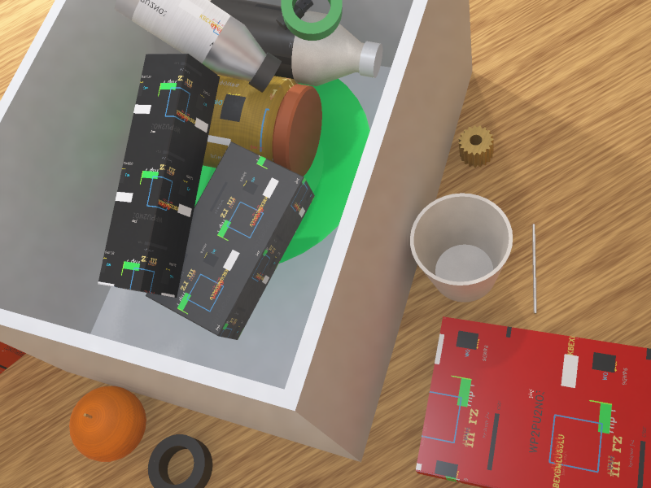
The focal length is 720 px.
Is the surface at <109, 104> out past 15 in from the camera? Answer yes or no. -> yes
What's the depth of the bottle located at <205, 37> in this frame? A rough figure will do. Use a full sentence. -> The distance between the lens and the bottle located at <205, 37> is 22 in.
What's the as-the-crow-flies distance from the bottle located at <205, 37> to the jar located at <266, 122>? A rough figure will do. Use a full sentence. -> As the crow flies, the bottle located at <205, 37> to the jar located at <266, 122> is 3 in.
The surface at <575, 369> closer than 60 in to the lens? Answer yes or no. -> yes
Need depth of the surface at <377, 84> from the camera. A rough figure will do. Use a full sentence. -> The surface at <377, 84> lies at roughly 29 in from the camera.
At what distance from the camera does the jar located at <266, 122> appear? A rough figure will do. Use a full sentence. -> The image puts the jar located at <266, 122> at a depth of 23 in.
